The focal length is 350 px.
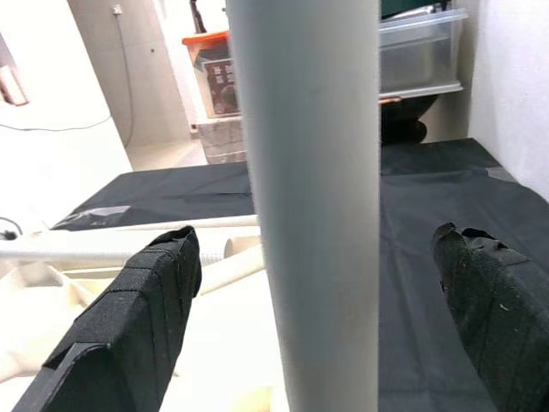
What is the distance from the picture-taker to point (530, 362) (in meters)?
0.065

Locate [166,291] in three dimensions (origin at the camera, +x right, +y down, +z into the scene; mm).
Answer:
(-24, 19, 79)

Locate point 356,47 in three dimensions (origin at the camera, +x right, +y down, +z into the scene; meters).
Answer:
(0.015, -0.028, 0.061)

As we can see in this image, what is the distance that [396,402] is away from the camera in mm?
256

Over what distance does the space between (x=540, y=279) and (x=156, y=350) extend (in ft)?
0.261

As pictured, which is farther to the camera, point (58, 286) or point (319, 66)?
point (58, 286)

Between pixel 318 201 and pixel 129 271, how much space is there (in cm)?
4.3

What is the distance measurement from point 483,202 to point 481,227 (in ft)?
0.211

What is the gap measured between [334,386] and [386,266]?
0.316m

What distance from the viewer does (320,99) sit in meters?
0.062

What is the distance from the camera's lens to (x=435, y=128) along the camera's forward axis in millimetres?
906

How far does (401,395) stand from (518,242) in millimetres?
246

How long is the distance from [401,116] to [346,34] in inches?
31.28

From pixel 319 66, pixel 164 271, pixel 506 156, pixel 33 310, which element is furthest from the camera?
pixel 506 156

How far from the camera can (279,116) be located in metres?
0.063

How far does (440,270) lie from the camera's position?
0.097 metres

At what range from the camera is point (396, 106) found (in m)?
0.742

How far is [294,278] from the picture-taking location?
3.16 inches

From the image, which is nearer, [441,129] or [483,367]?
[483,367]

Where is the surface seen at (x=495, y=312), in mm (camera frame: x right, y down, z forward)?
(47, 23, 74)

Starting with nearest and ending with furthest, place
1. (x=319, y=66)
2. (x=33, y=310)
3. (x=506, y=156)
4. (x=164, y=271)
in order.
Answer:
1. (x=319, y=66)
2. (x=164, y=271)
3. (x=33, y=310)
4. (x=506, y=156)

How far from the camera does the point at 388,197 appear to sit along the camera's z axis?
20.88 inches

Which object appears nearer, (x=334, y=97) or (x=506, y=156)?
(x=334, y=97)
